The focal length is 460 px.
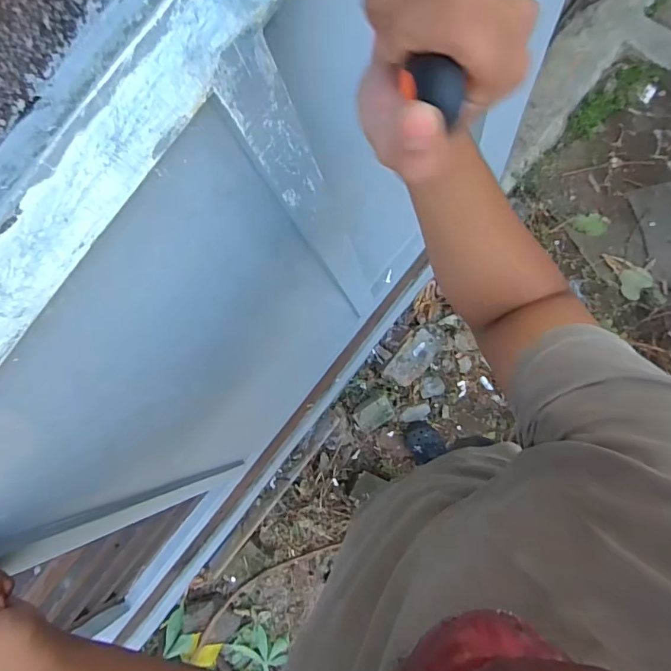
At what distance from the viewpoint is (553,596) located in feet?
0.76

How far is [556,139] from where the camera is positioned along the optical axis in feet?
5.20

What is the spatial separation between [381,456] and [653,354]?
36.14 inches

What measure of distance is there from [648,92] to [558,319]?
168.3cm

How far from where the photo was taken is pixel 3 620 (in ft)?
1.23

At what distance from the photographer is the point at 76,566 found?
75.4cm

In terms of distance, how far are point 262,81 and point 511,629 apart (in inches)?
12.94

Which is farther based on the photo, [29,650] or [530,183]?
[530,183]

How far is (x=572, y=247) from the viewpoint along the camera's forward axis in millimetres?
1560

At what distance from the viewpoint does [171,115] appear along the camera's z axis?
26.9cm

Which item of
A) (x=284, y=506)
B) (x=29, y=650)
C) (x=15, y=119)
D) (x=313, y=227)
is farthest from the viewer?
(x=284, y=506)

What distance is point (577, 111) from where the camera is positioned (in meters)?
1.58

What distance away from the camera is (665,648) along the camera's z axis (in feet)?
0.64

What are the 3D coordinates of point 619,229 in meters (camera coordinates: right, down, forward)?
(0.956, -0.358, 1.559)

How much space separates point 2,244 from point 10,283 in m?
0.03

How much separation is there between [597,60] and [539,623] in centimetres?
187.5

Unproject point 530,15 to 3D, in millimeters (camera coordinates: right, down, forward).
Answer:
(82, -136, 194)

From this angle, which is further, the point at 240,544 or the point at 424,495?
the point at 240,544

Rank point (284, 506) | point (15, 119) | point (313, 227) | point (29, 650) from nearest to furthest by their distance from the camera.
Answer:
point (15, 119) → point (29, 650) → point (313, 227) → point (284, 506)

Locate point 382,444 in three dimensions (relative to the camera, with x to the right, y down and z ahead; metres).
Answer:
(0.156, 0.364, 1.552)

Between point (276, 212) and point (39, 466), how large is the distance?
1.056 ft

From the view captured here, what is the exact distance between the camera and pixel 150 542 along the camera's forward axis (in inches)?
37.89

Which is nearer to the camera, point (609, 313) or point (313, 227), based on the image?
point (313, 227)
